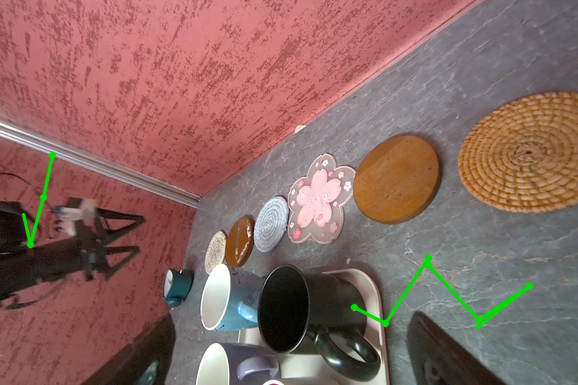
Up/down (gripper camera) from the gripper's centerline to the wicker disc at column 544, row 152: Up.
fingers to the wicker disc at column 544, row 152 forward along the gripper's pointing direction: 138 millimetres.
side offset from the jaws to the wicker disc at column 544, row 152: Right: 220 millimetres.
